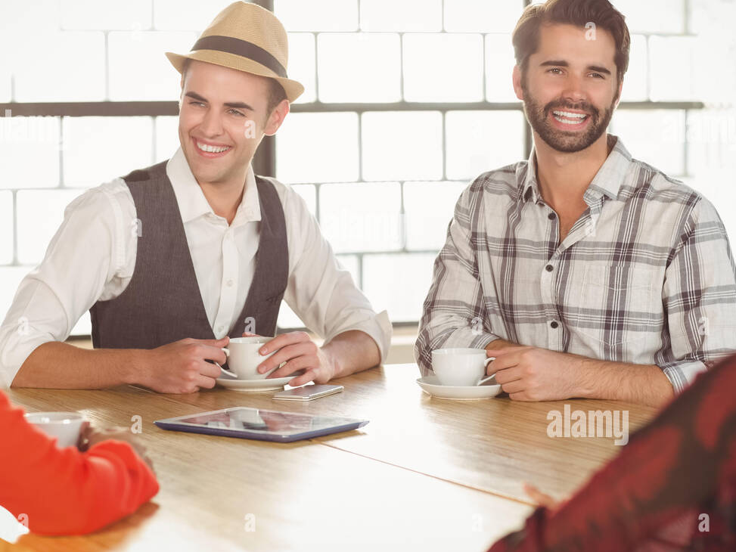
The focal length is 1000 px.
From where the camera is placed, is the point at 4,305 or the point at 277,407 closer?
the point at 277,407

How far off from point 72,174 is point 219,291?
1.81 meters

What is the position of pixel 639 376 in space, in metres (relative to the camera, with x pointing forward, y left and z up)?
(1.80, -0.49, -0.18)

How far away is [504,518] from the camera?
112cm

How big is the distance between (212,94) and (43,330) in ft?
2.33

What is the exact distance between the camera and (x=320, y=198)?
4234 mm

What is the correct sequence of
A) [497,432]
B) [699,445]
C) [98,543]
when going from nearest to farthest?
[699,445], [98,543], [497,432]

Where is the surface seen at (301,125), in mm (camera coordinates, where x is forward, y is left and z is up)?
(4203, 282, 635)

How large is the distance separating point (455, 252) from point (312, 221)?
0.41m

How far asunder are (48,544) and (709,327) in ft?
4.53

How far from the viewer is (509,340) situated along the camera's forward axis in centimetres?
230

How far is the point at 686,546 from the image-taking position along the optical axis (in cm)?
85

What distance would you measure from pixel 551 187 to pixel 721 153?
252 cm

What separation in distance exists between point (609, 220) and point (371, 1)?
7.72ft

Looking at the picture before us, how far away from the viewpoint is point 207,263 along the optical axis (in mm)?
2407

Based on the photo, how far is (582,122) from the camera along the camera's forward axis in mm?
2271

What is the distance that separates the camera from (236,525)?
1.10 meters

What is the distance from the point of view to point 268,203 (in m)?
2.55

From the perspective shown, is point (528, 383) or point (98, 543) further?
point (528, 383)

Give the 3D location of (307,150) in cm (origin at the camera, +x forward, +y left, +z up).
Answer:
(421, 26, 53)

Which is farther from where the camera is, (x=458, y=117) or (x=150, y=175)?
(x=458, y=117)

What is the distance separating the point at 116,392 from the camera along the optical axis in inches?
75.0

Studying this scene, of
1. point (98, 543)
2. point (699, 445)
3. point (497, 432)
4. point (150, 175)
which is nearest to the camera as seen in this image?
point (699, 445)
